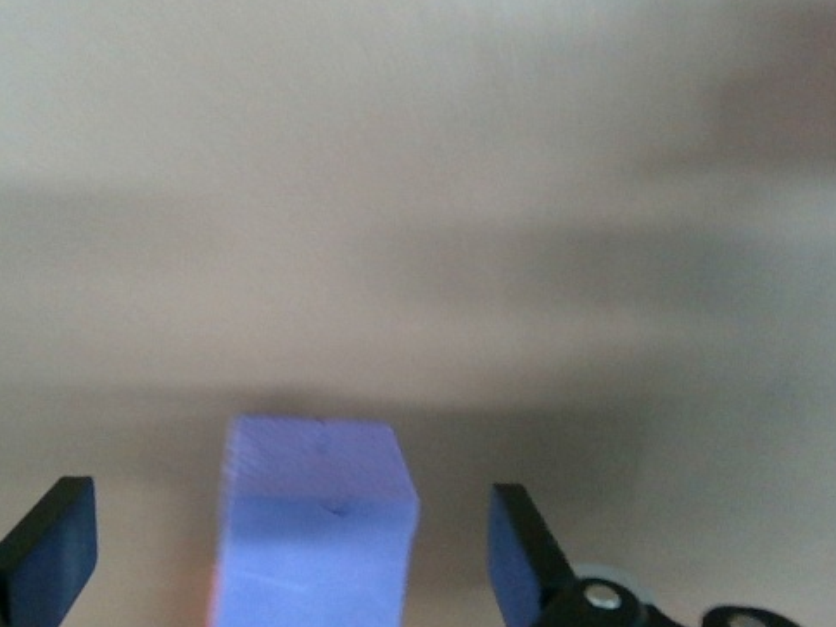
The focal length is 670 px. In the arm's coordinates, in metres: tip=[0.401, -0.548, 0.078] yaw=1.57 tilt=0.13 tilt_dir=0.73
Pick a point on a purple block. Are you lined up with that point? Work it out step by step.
Purple block: pixel (308, 550)
Going straight down, the gripper lands at: (286, 393)
Offset right in the picture ≈ 0.004 m
Offset up in the picture ≈ -0.024 m
Picture right, in the arm's axes = (cos(yaw), sin(yaw)) = (cos(1.57), sin(1.57)) = (0.001, 1.000)
Picture up, in the arm's axes = (-sin(yaw), cos(yaw)) = (-1.000, 0.001)
Move = offset right × picture right + offset up × picture up = 0.004 × (0.001, 1.000) + (-0.024) × (-1.000, 0.001) = (0.024, 0.004) m
Goal = tip + move = (0.401, -0.548) + (0.024, 0.004) = (0.425, -0.544) m
Distance to move = √(0.024² + 0.004²) = 0.024 m
Lined up (within 0.02 m)? 0.024 ≥ 0.02, so no
